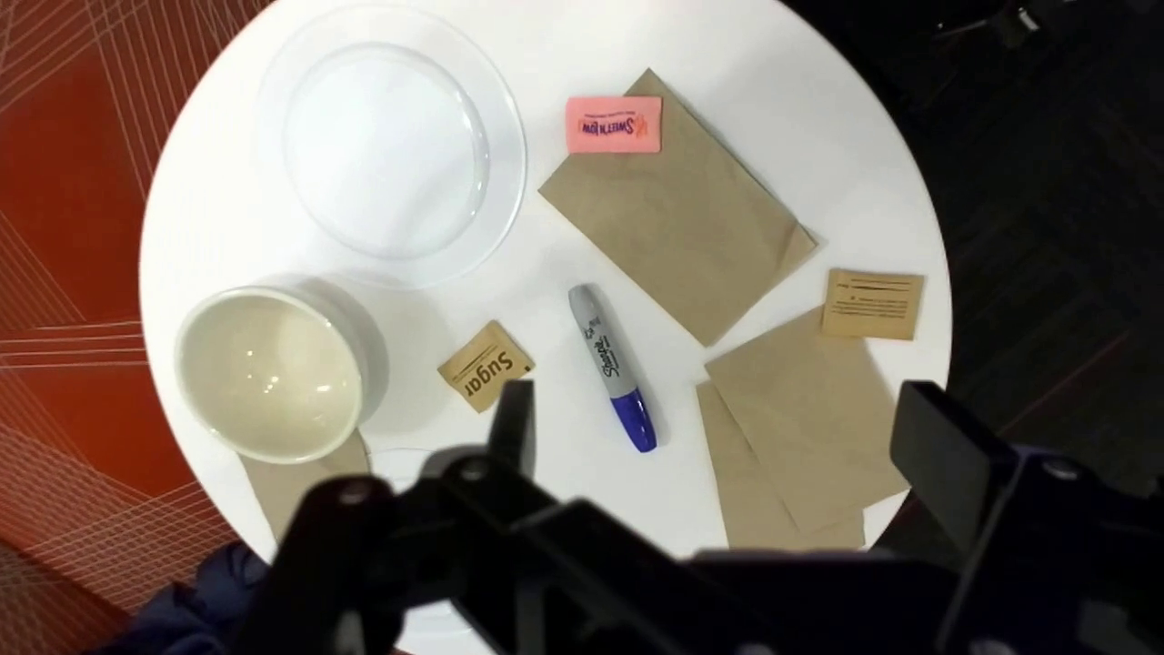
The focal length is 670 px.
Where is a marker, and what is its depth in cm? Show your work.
Location: (603, 350)
Opposite edges: (578, 286), (649, 451)
Size in pixels = sqrt((649 - 578)^2 + (451 - 286)^2) = 180 px
Real size ≈ 13.7 cm
Depth = focal length * real size / size in pixels = 670 * 13.7 / 180 = 51.0 cm
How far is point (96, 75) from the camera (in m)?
0.792
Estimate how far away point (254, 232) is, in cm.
48.5
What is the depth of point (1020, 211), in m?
1.212
